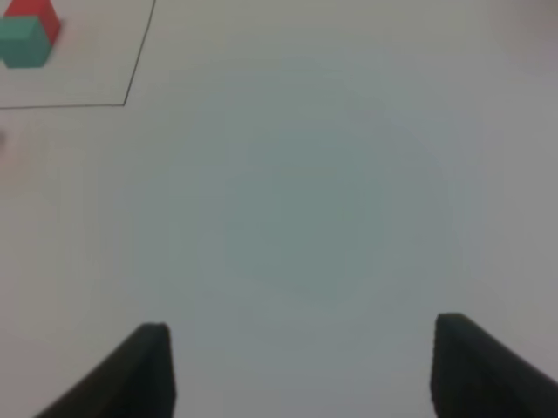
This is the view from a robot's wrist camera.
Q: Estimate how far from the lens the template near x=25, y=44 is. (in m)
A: The camera is 0.564 metres from the template near x=25, y=44.
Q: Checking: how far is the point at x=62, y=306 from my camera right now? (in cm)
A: 40.5 centimetres, roughly.
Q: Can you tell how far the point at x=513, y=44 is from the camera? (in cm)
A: I'd estimate 58.4 centimetres.
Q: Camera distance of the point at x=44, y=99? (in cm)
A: Depth: 55.1 centimetres.
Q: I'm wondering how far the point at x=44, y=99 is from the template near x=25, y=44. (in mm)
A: 67 millimetres or so.
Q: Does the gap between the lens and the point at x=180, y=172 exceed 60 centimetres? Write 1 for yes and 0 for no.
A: 0
